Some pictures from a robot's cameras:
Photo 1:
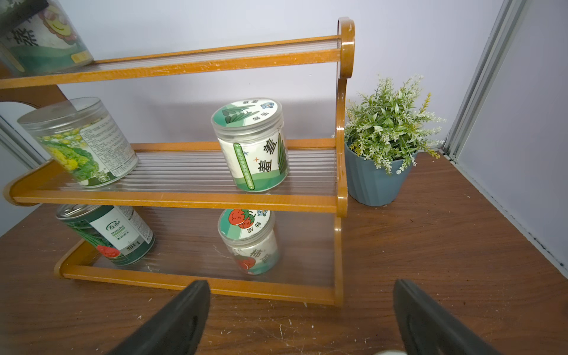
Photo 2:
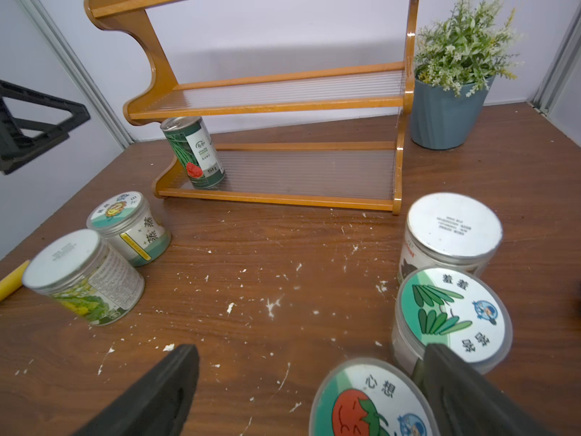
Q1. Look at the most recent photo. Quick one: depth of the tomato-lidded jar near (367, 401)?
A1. 17 cm

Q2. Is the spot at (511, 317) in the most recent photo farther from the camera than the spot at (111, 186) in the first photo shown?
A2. no

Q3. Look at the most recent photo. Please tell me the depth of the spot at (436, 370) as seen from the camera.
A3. 8 cm

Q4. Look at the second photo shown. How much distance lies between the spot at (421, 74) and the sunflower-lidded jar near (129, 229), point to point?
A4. 55 cm

